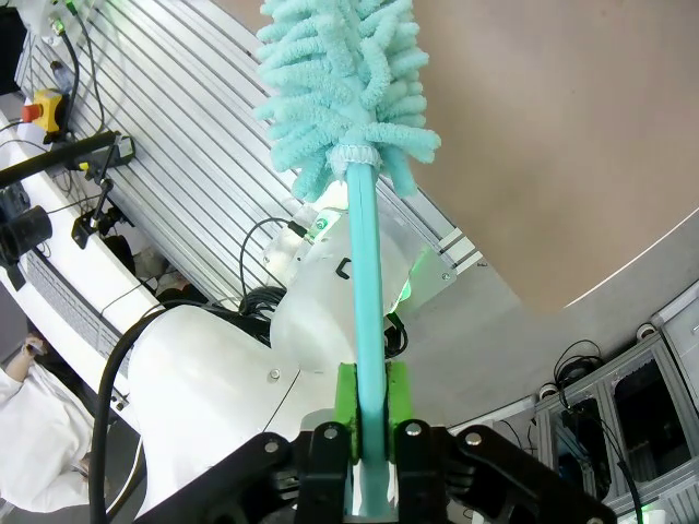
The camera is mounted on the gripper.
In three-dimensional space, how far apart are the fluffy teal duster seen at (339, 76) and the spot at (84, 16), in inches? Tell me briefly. About 29.7 inches apart.
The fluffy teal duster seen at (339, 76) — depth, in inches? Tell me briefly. 4.7 inches.
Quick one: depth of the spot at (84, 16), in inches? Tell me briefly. Roughly 20.7 inches.
